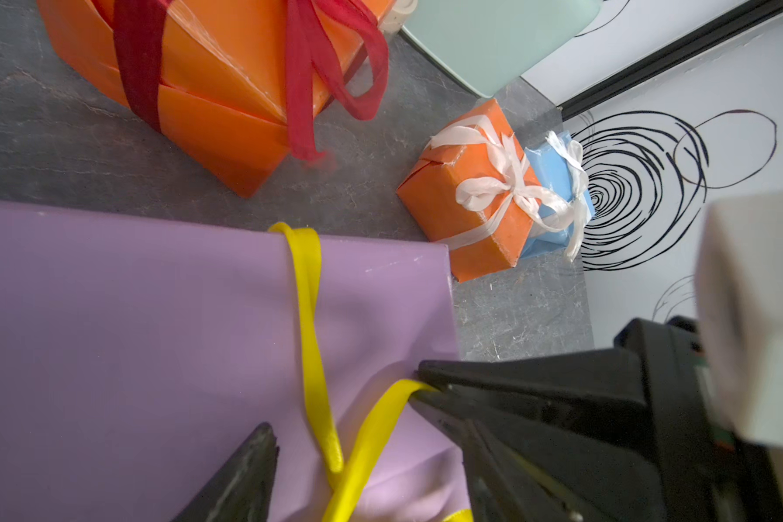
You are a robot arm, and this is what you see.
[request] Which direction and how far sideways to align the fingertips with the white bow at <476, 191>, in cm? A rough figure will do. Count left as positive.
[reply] -10
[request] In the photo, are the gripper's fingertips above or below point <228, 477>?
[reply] above
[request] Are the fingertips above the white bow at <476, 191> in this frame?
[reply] no
